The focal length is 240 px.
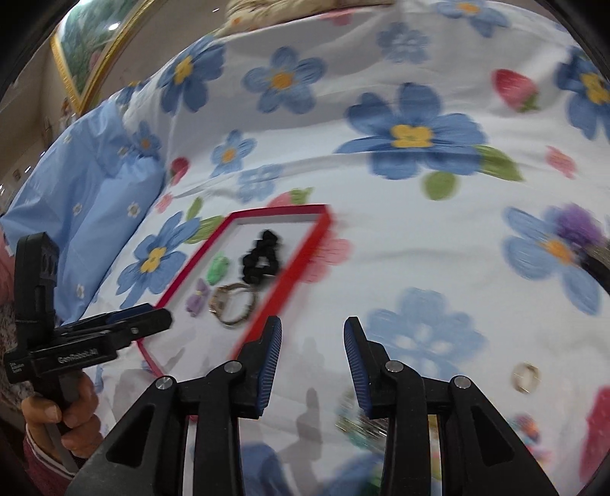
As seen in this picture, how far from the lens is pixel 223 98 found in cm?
44.0

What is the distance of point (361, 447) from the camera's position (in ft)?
0.421

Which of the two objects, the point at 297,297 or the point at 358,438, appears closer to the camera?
the point at 358,438

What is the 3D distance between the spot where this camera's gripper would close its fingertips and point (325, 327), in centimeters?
9.0

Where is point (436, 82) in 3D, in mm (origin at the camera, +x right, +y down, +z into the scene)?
(251, -355, 313)

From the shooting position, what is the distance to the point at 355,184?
337 millimetres

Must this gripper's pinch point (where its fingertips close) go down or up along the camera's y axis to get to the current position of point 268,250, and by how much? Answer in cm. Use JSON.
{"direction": "up", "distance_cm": 5.0}

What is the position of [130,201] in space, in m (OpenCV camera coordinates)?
(-0.574, -0.195, 0.574)

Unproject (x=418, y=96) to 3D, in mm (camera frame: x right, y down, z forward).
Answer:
(214, -329, 344)

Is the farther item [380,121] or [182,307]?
[380,121]

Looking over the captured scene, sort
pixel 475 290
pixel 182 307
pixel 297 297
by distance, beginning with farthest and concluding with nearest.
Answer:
pixel 182 307 → pixel 297 297 → pixel 475 290

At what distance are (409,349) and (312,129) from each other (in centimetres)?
45.7

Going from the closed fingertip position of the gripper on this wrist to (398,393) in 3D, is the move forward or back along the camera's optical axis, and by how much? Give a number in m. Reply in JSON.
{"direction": "back", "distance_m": 0.066}

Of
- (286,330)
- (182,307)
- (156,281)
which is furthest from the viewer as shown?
(156,281)

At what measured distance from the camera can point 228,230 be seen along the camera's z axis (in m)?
0.408

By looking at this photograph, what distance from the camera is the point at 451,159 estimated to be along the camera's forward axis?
0.963 ft

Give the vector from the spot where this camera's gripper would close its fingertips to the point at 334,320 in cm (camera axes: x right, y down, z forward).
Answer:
(2.2, 1.9, 8.7)

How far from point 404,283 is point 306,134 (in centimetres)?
39.3

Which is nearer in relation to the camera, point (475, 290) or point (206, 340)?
point (475, 290)

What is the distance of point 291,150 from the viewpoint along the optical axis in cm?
45.8

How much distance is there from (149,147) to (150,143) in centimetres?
2.2

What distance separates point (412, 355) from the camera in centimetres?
16.8

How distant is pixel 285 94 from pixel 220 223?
311 millimetres

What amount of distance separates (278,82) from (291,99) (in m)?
0.054

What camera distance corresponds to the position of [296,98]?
0.413m

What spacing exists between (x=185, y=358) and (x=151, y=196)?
637mm

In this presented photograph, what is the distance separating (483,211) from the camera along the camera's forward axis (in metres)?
0.223
